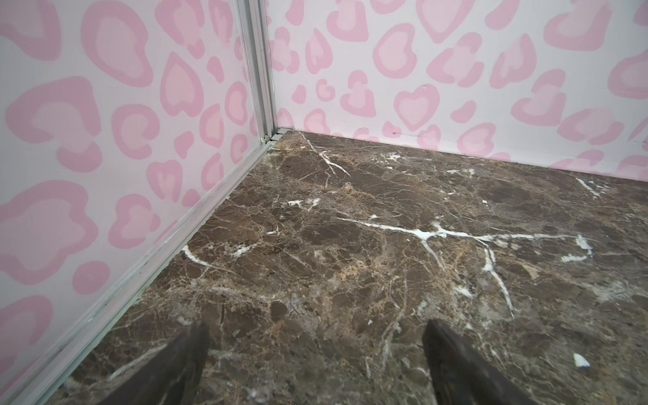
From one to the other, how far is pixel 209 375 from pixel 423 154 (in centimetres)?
39.9

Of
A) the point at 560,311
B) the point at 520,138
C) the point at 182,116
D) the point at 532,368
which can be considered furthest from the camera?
the point at 520,138

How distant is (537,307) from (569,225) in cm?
13.9

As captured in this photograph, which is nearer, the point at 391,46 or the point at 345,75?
the point at 391,46

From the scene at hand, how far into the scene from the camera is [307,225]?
0.275 meters

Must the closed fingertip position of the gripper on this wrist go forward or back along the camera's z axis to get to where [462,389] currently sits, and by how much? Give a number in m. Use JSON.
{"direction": "back", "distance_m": 0.020}

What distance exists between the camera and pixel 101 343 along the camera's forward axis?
0.186m

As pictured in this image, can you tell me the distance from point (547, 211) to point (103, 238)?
53.3 centimetres

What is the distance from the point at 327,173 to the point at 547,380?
11.46 inches

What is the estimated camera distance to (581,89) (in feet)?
1.060

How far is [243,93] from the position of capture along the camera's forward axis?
0.432m

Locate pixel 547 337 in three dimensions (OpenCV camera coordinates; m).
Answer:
(0.189, 0.103, 0.184)

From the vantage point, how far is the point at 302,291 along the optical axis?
21.6 centimetres

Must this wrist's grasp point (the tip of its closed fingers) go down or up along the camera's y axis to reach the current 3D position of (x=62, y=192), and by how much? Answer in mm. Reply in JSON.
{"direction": "up", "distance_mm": 59}

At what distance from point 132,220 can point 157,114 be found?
12.8 cm

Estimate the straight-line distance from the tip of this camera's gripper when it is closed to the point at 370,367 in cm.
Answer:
11.0

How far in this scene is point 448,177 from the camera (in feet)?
1.121

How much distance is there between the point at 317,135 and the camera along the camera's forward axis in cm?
44.5

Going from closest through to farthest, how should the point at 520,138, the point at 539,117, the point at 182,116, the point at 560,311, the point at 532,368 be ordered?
1. the point at 532,368
2. the point at 560,311
3. the point at 182,116
4. the point at 539,117
5. the point at 520,138

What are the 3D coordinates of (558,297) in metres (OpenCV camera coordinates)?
(0.223, 0.082, 0.207)

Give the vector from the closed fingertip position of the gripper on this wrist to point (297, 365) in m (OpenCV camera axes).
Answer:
(-0.013, 0.066, 0.079)

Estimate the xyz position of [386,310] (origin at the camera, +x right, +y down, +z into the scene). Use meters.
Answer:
(0.063, 0.090, 0.202)

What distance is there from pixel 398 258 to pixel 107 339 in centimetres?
27.1

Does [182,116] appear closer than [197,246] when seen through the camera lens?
No

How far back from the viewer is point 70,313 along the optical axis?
0.235 meters

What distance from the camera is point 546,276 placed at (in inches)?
8.77

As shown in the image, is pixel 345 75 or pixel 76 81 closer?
pixel 76 81
